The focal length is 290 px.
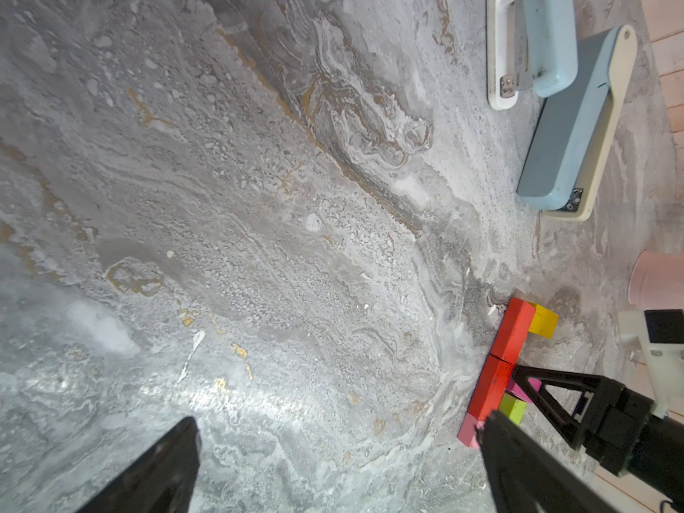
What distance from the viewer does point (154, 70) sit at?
0.123 metres

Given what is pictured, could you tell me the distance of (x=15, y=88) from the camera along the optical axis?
0.343 ft

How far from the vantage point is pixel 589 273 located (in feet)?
1.261

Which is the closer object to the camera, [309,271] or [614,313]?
[309,271]

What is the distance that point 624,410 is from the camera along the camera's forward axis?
9.13 inches

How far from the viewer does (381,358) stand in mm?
218

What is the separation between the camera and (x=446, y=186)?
221mm

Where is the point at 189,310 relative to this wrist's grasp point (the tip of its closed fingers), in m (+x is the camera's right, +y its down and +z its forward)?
(-0.077, -0.027, 0.051)

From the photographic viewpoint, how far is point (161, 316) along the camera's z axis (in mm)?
140

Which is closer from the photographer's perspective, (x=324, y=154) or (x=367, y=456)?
(x=324, y=154)

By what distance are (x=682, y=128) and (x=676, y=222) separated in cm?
19.4

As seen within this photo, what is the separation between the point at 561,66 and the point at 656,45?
339 mm

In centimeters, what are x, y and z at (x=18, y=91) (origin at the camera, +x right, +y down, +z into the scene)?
(-11.7, -5.6, 10.5)

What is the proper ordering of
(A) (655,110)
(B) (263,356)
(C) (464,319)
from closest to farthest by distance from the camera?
(B) (263,356) < (C) (464,319) < (A) (655,110)

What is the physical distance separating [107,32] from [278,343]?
0.154 metres

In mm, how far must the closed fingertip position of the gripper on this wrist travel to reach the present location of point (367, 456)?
168

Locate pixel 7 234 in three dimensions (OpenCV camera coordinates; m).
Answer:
(-0.127, -0.008, 0.109)

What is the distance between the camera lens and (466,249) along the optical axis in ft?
0.808

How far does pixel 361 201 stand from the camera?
0.186 m

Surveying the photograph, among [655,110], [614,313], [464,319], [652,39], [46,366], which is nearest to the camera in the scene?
[46,366]

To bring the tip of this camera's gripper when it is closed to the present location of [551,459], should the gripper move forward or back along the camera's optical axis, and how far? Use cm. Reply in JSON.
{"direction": "back", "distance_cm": 2.4}

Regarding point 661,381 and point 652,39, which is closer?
point 661,381

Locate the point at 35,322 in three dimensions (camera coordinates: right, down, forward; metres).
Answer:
(-0.126, 0.025, 0.117)

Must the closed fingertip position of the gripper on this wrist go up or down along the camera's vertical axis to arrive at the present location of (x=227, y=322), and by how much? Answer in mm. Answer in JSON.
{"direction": "up", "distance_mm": 19}

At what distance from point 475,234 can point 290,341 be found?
17.6 cm

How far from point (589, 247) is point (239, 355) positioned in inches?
17.12

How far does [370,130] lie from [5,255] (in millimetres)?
178
